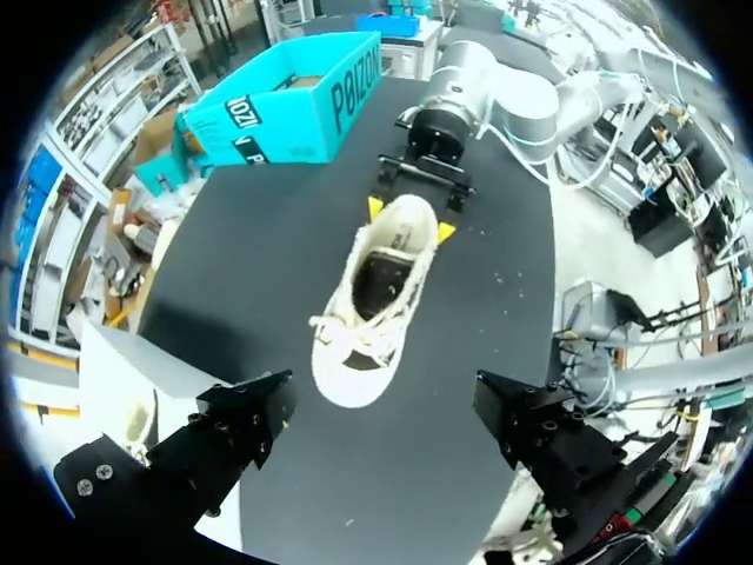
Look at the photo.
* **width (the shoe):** 3 inches
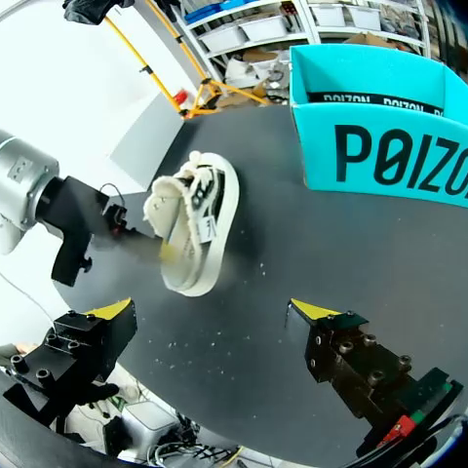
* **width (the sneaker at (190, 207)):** 5 inches
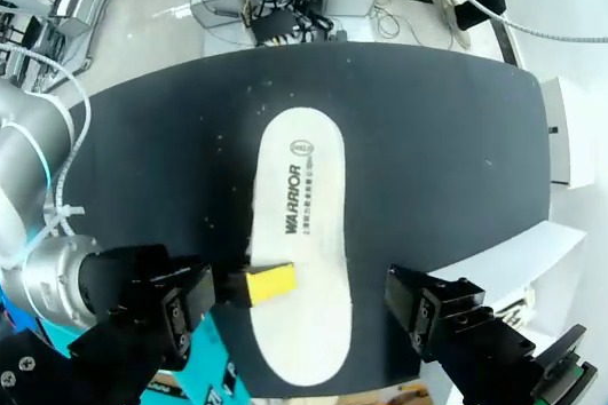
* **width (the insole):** 3 inches
